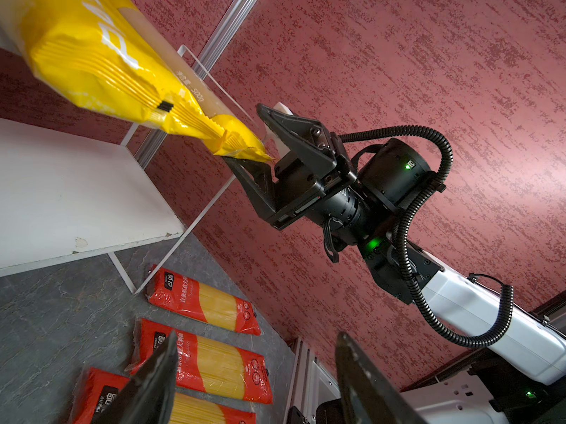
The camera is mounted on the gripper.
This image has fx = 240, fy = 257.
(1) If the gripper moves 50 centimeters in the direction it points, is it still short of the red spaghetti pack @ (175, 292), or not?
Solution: No.
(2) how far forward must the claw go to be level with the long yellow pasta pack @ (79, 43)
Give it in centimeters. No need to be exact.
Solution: Approximately 4 centimeters.
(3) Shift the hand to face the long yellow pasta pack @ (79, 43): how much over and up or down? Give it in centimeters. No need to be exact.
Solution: 6 centimeters left, then 10 centimeters up.
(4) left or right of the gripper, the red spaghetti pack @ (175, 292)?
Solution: Left.
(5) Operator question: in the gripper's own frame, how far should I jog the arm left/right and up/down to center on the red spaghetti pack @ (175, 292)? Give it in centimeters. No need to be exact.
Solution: 16 centimeters left, then 26 centimeters down.
